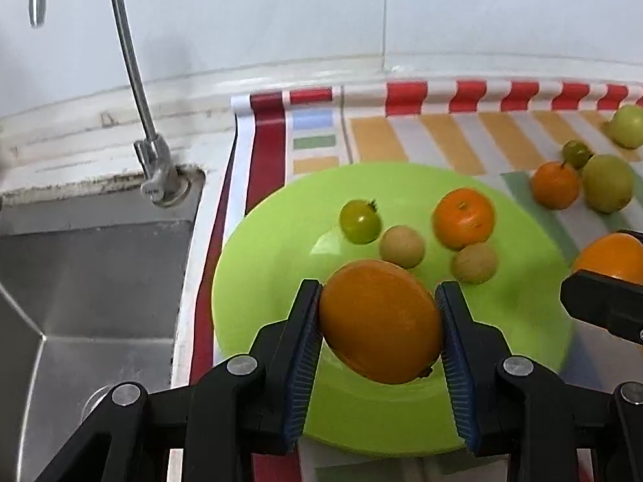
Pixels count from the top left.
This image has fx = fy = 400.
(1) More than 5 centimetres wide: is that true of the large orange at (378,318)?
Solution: No.
